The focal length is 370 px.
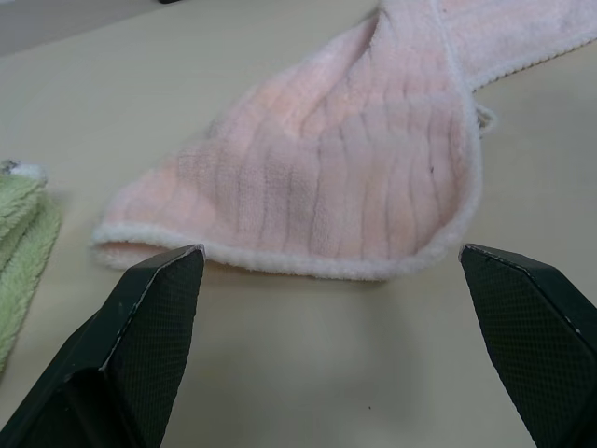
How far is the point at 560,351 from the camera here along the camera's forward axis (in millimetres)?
63

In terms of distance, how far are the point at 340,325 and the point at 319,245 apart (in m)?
0.04

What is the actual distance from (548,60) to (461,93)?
0.08 metres

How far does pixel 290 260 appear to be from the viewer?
0.16 m

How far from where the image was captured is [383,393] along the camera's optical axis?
0.397 ft

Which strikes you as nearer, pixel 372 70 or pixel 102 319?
pixel 102 319

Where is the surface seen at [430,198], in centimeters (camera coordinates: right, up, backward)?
(6.1, 1.3, -17.2)

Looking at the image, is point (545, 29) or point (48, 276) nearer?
point (48, 276)

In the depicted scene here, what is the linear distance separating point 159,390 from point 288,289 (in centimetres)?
8.4

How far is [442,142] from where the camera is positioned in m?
0.20

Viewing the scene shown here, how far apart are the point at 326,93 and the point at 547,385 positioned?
0.21m

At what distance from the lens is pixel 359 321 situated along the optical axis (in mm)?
140

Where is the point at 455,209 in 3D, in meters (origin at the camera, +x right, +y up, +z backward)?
(0.071, 0.007, -0.167)

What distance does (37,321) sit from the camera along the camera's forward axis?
0.526ft

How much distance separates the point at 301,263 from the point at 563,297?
0.10m

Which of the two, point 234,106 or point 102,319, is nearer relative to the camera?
point 102,319

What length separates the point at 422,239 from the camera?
6.25 inches

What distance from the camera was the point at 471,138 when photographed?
19.6cm

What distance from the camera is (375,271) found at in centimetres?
15.2

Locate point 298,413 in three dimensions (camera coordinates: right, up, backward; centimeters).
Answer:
(0.0, -6.1, -11.8)

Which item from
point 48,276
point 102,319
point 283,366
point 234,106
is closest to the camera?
point 102,319

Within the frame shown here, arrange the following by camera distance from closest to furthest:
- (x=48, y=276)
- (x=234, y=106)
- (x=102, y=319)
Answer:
(x=102, y=319) < (x=48, y=276) < (x=234, y=106)

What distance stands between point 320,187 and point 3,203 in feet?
0.47
